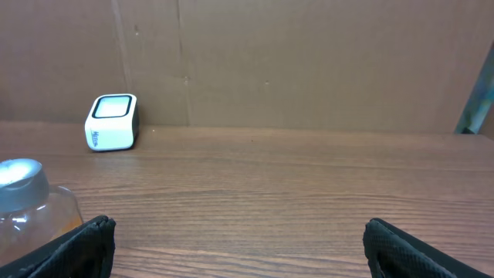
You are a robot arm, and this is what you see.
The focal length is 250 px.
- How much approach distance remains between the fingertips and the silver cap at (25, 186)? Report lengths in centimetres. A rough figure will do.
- 6 centimetres.
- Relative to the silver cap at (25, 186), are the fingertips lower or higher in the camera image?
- Lower.
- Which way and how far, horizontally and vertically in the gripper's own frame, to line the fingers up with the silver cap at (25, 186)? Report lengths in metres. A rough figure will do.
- 0.15 metres to the left; 0.03 metres down.
